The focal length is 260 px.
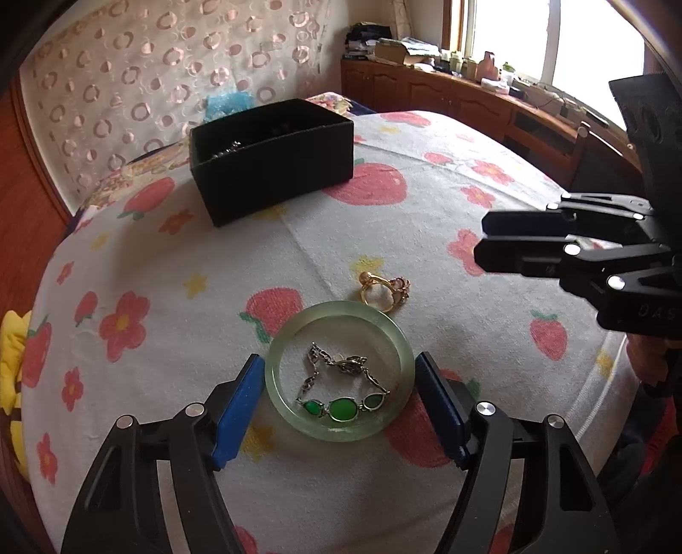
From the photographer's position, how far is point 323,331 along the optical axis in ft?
0.448

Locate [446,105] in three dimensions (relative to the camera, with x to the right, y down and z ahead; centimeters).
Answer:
(59.6, -104.3, 112.3)

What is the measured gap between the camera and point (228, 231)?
7.31 inches

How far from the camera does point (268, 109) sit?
233 millimetres

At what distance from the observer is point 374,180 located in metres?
0.221

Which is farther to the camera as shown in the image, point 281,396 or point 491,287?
point 491,287

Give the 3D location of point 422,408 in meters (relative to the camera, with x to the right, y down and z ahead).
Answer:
(0.039, 0.056, 0.111)

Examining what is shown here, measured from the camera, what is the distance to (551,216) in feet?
0.353

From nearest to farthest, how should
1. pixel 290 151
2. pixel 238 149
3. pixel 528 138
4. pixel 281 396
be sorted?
1. pixel 281 396
2. pixel 238 149
3. pixel 290 151
4. pixel 528 138

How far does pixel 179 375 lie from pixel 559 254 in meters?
0.199

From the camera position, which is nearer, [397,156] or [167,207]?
[167,207]

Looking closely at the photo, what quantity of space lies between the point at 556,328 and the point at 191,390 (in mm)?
228

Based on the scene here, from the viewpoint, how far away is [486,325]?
0.136 m

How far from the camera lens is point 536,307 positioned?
0.141 metres

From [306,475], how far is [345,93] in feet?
8.016

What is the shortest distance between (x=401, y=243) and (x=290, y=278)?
0.077 meters

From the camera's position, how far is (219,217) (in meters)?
0.182

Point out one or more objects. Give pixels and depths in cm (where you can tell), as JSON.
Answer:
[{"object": "pale green jade bangle", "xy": [339, 431]}, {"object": "gold ring", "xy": [382, 292]}, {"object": "black box", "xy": [273, 166], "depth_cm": 17.4}]
